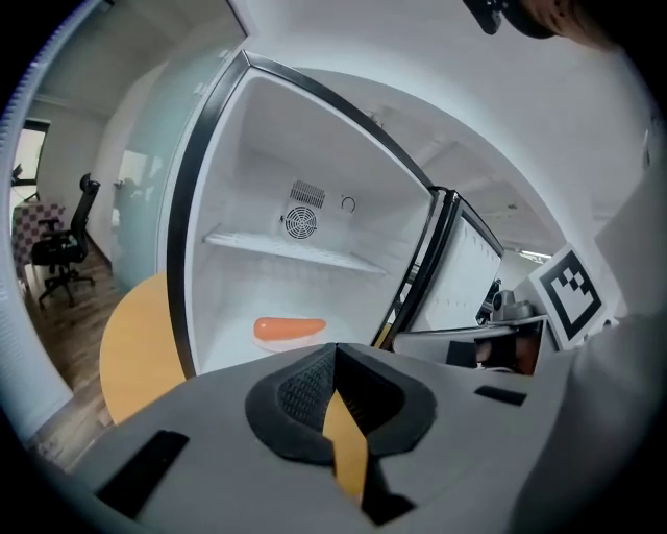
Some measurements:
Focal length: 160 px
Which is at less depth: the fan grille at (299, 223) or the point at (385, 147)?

the point at (385, 147)

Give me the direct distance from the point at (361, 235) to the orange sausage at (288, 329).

around 31.7 cm

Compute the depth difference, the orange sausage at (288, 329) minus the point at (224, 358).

around 9.8 cm

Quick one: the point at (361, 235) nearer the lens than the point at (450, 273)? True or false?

false

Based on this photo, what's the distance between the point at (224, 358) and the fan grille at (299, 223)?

around 33.1 cm

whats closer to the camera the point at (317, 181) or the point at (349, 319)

the point at (317, 181)

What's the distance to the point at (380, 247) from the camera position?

around 38.7 cm

